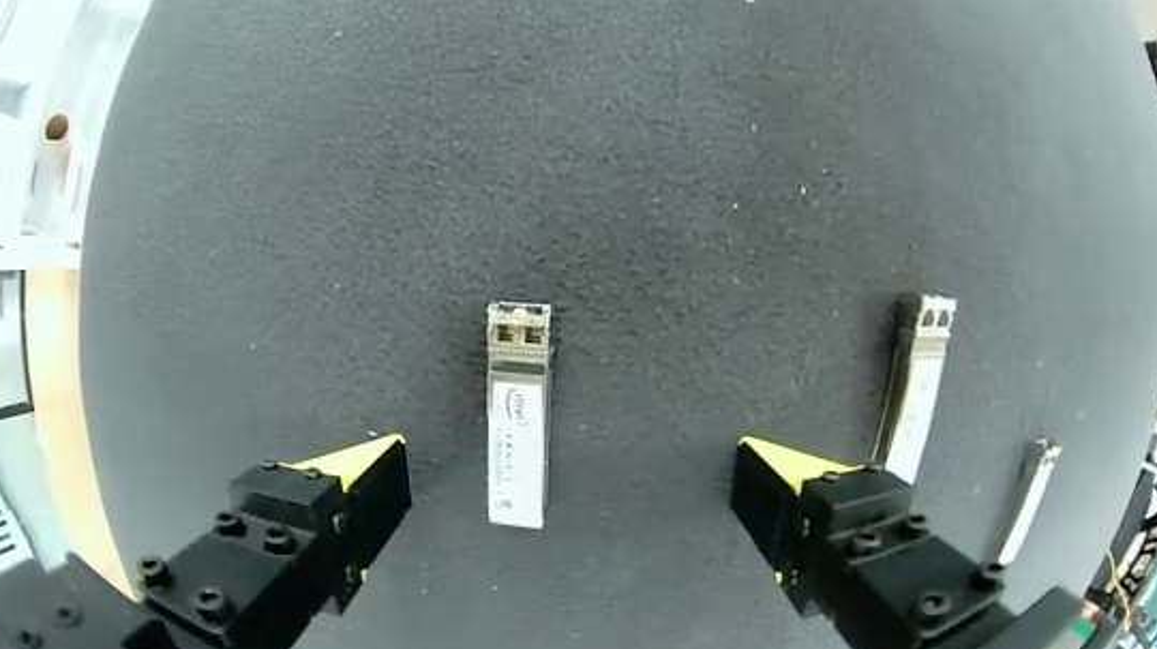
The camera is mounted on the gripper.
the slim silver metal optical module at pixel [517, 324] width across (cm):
1.4
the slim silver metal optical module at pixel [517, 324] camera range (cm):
10.0
